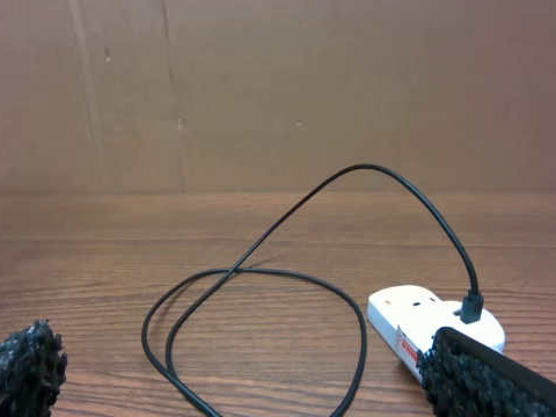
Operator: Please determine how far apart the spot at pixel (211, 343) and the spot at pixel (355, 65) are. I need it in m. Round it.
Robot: approximately 0.43 m
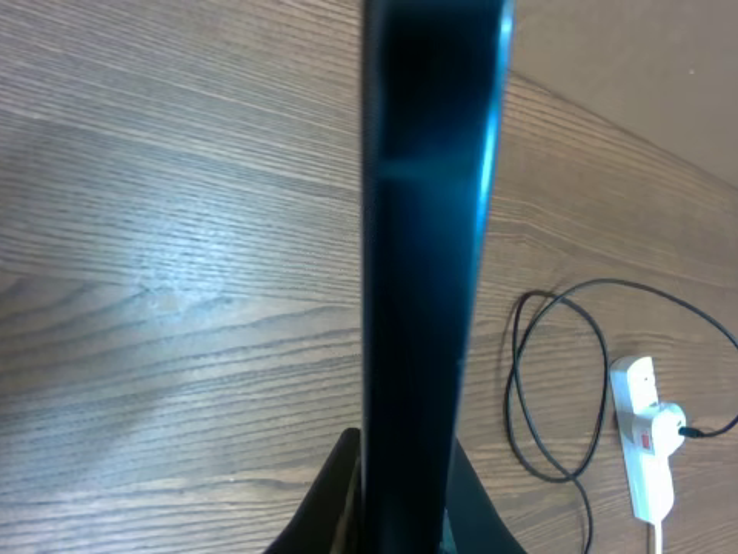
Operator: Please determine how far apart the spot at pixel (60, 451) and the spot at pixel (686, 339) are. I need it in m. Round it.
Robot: approximately 0.76 m
